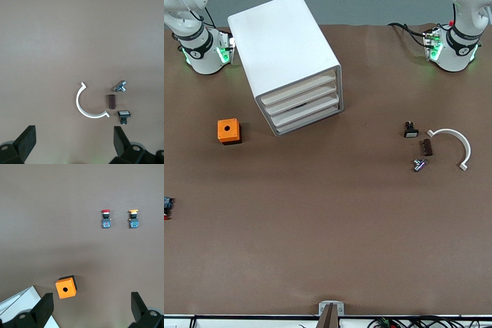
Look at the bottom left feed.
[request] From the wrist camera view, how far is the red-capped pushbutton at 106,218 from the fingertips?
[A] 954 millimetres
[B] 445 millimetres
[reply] B
